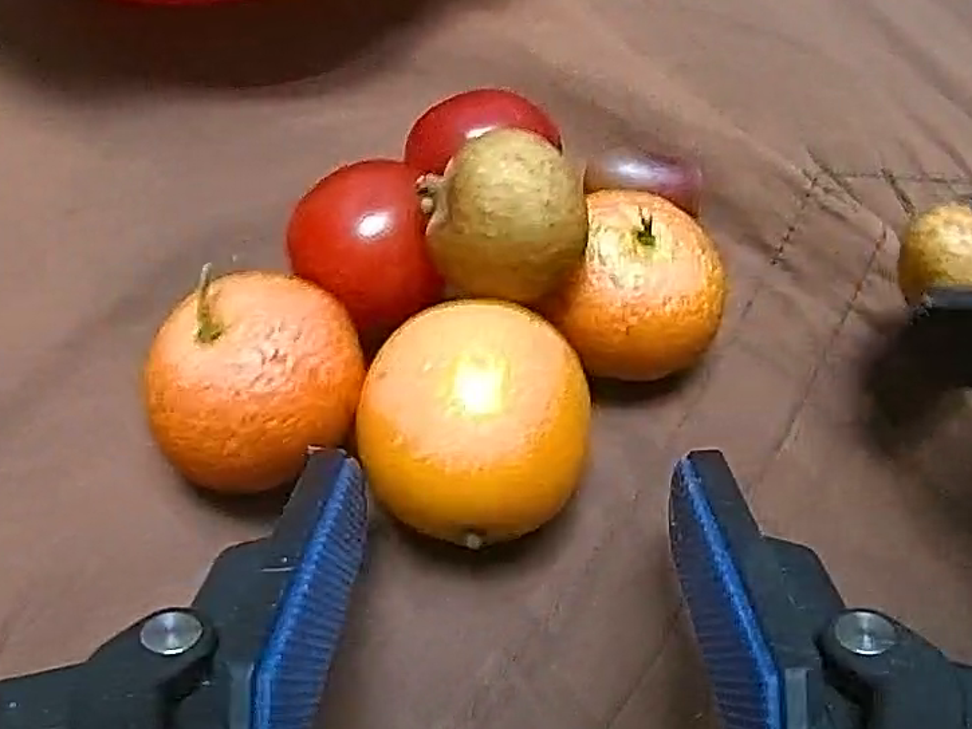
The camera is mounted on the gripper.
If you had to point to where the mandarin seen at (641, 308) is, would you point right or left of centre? right
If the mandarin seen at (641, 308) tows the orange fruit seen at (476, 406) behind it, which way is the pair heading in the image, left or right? right
